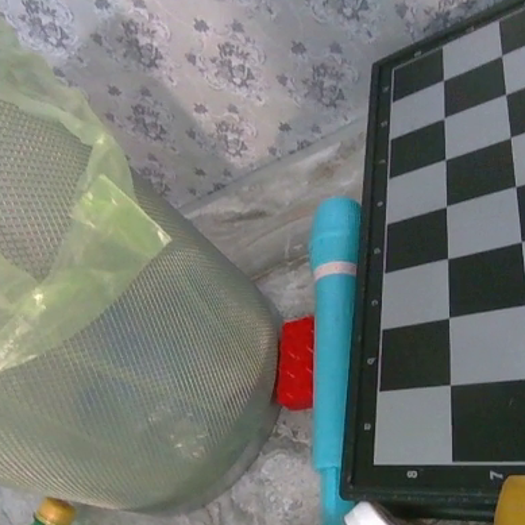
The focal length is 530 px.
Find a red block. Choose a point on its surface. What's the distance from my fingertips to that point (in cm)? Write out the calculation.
Where the fingertips would meet: pixel (238, 506), depth: about 9.3 cm
Red block: pixel (294, 388), depth: about 36.4 cm
Ahead = object depth - fingertip depth = 36.4 - 9.3 = 27.1 cm
Right of the fingertips: about 4.2 cm
Down from the fingertips: about 2.0 cm
Distance = sqrt(ahead^2 + right^2 + down^2) = sqrt(27.1^2 + 4.2^2 + 2.0^2) = 27.5 cm
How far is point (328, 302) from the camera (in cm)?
35.8
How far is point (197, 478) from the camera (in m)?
0.36
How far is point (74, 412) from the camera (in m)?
0.28
